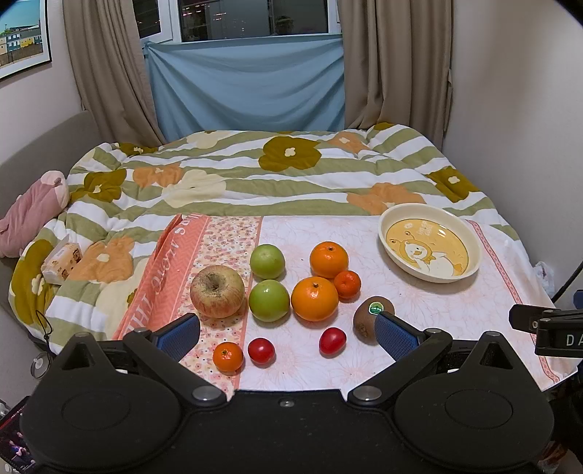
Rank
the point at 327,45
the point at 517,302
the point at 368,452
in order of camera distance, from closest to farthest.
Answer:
the point at 368,452 → the point at 517,302 → the point at 327,45

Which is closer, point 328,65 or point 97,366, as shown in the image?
point 97,366

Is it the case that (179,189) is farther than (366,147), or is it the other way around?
(366,147)

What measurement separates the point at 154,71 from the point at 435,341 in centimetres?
180.3

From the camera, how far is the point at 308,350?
326mm

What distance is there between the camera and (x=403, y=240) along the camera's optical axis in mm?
458

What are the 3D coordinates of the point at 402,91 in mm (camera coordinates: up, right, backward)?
(846, 600, -1144)

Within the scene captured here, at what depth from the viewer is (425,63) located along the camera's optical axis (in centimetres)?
106.7

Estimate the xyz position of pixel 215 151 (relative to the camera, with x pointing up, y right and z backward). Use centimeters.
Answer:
(48.7, -34.3, -120.2)

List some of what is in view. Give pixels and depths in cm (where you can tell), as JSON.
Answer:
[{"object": "tissue pack", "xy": [60, 263], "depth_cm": 60.8}, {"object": "empty cream plate", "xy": [396, 255], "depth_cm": 39.0}, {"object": "reddish apple", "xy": [218, 290], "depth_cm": 33.4}, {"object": "pink plush", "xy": [32, 211]}, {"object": "kiwi", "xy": [371, 317]}, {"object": "striped flowered quilt", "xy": [254, 175], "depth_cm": 102.0}]

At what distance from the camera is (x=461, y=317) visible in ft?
1.106

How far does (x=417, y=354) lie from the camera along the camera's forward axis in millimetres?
78

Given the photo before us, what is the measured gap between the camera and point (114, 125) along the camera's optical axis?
1.271 meters

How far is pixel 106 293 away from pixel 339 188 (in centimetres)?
82.5

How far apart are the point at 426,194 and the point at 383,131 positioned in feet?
1.715

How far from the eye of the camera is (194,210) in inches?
35.33

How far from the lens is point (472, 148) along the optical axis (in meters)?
1.113

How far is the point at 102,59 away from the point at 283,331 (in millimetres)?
1693
